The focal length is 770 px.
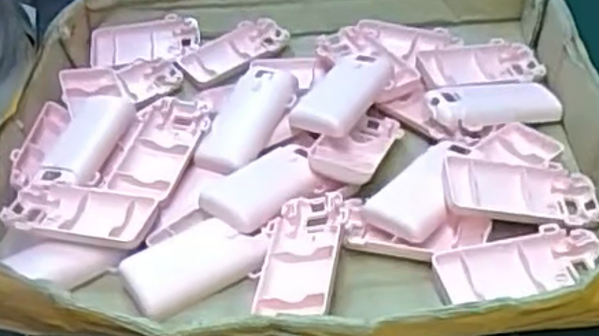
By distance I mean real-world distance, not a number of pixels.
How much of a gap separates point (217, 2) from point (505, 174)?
0.332 metres

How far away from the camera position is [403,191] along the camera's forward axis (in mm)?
487

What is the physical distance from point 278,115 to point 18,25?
1.975 feet

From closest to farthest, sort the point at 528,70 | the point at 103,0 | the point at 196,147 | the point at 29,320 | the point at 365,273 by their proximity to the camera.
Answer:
the point at 29,320, the point at 365,273, the point at 196,147, the point at 528,70, the point at 103,0

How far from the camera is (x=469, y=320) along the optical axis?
1.235ft

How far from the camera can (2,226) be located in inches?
19.10

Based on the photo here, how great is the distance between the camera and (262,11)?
2.290ft

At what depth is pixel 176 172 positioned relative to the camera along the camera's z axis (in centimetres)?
53.4

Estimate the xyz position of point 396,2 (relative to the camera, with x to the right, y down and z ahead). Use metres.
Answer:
(0.087, -0.149, 0.688)

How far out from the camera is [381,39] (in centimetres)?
64.9

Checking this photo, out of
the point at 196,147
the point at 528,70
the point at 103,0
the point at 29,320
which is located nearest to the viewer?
the point at 29,320

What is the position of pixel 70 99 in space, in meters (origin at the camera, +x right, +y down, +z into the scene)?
(-0.184, -0.055, 0.612)

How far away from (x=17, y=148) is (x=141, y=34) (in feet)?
0.644

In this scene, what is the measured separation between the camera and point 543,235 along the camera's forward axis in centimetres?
44.1

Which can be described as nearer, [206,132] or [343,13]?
[206,132]

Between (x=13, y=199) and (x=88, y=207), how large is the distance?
54mm

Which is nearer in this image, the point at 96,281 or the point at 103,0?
the point at 96,281

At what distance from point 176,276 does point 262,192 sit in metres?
0.076

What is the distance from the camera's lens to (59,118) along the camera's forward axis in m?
0.588

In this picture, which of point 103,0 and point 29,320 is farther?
point 103,0

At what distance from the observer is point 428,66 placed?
59.3 cm

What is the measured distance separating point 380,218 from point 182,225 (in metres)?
0.125

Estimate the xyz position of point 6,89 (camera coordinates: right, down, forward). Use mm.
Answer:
(-363, -97, 941)
